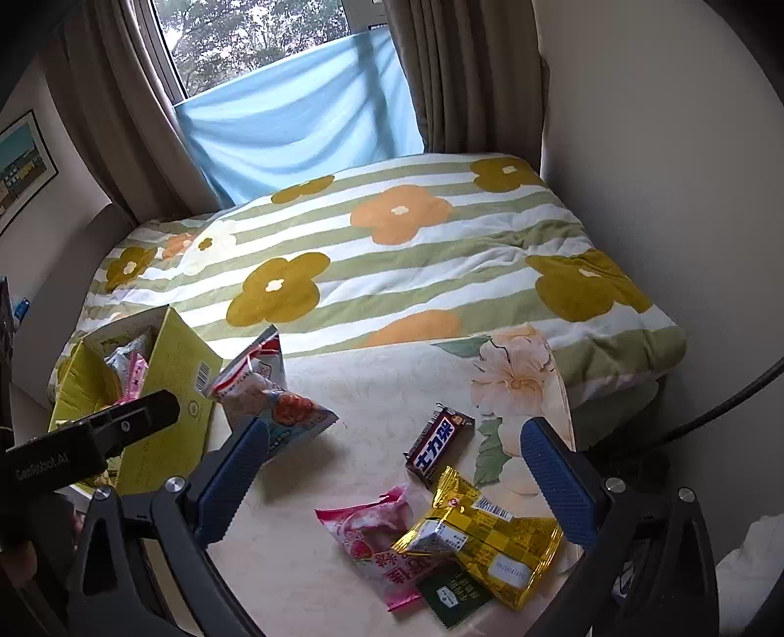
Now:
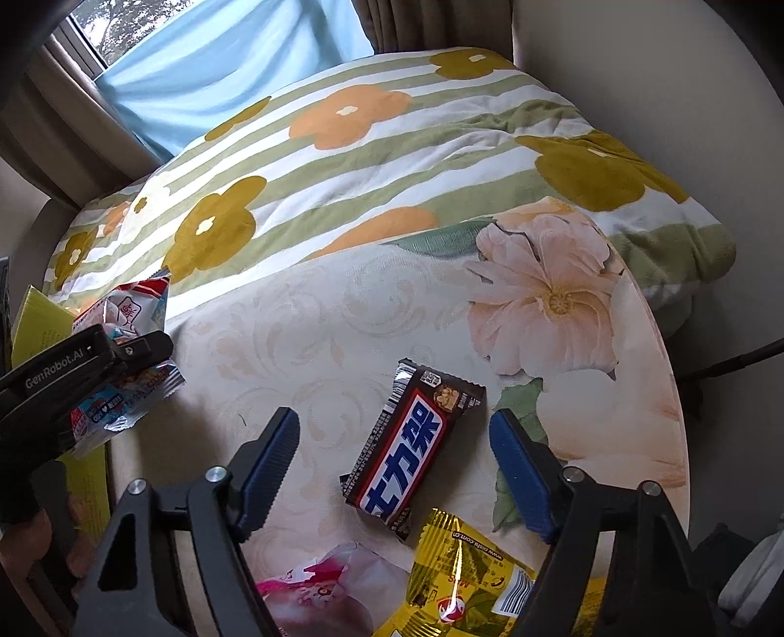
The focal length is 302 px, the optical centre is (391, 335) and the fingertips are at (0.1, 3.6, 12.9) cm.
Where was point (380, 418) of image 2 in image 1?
[426, 425]
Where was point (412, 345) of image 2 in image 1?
[443, 397]
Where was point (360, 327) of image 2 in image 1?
[418, 386]
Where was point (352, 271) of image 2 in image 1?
[414, 357]
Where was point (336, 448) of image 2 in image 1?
[400, 441]
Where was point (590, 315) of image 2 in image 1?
[531, 391]
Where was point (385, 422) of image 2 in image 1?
[429, 427]
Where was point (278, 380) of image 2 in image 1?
[370, 407]
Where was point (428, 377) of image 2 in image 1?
[449, 410]
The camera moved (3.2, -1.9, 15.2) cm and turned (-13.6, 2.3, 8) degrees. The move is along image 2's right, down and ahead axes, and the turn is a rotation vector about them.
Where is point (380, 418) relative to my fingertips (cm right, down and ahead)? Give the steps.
Same point in image 1: (426, 425)
Lens distortion: too large to triangulate
Depth ≈ 11.4 cm
Right of the camera = (x - centre x) * depth / focal length = (380 - 391) * 11.4 / 302 = -0.4 cm
Down from the camera = (y - centre y) * depth / focal length = (418 - 335) * 11.4 / 302 = 3.1 cm
Offset = (right, down, depth) - fingertips = (-0.4, 3.1, 11.4) - (0.1, 3.6, 12.9) = (-0.5, -0.5, -1.5) cm
Between the fingers? yes
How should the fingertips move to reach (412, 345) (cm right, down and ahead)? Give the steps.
Same point in image 1: (443, 397)
Lens distortion: too large to triangulate
Depth ≈ 13.7 cm
Right of the camera = (x - centre x) * depth / focal length = (412 - 391) * 13.7 / 302 = 1.0 cm
Down from the camera = (y - centre y) * depth / focal length = (345 - 335) * 13.7 / 302 = 0.5 cm
Offset = (right, down, depth) - fingertips = (1.0, 0.5, 13.7) - (0.1, 3.6, 12.9) = (0.9, -3.1, 0.8) cm
Between the fingers? no
